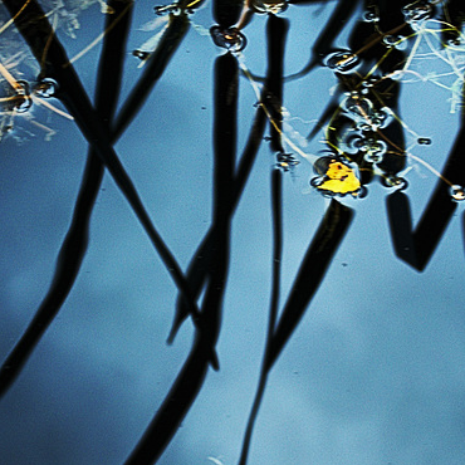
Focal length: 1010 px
Wider than 0.91cm? I mean the floating debris at (336, 177).
A: No B: Yes
=> B
Depth to the floating debris at (336, 177), please.
A: 54cm B: 30cm
=> A
